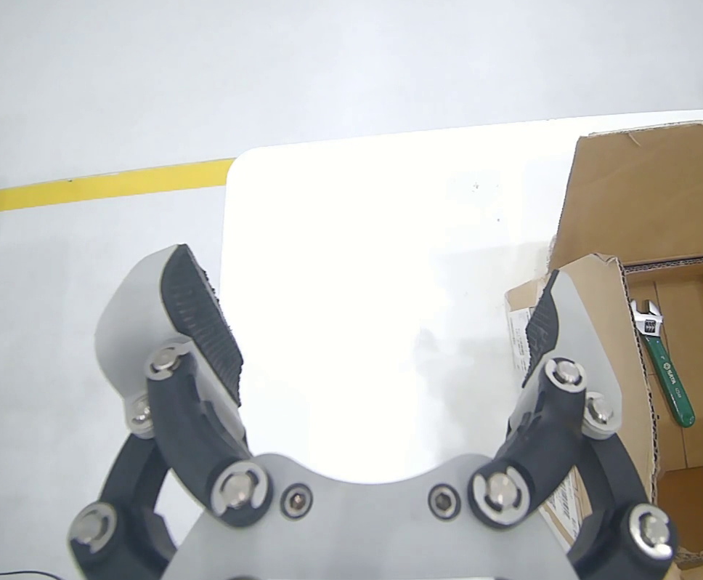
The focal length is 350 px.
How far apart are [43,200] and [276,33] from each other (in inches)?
45.86

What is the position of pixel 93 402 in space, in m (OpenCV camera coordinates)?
(-0.904, 0.392, 1.264)

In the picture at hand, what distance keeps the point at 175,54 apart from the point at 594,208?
5.590 ft

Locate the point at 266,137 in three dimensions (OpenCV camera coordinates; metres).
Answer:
(-0.313, -0.554, 1.236)

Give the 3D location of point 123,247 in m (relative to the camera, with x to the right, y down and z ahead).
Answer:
(-0.846, -0.158, 1.308)

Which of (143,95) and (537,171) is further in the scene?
(143,95)

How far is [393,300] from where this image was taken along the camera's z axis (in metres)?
0.46

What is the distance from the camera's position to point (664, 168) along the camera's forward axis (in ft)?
0.66

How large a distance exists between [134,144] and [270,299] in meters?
1.28

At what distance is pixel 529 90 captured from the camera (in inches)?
42.33

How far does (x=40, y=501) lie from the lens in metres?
1.26

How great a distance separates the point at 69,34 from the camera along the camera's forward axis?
147.2 centimetres

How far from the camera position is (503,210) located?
0.44 meters

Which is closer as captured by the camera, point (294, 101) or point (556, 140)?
point (556, 140)

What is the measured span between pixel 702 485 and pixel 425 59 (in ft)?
4.36

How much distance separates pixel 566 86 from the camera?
105.5cm

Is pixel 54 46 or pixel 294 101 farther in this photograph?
pixel 54 46

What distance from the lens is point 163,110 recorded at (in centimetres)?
133.5

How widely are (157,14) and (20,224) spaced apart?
3.479 feet

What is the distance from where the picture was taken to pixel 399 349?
17.80 inches

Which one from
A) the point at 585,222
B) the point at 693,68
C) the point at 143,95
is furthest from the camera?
the point at 143,95

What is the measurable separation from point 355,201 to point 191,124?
115.0 cm

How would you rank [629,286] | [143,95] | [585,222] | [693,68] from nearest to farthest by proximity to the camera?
[585,222] < [629,286] < [693,68] < [143,95]
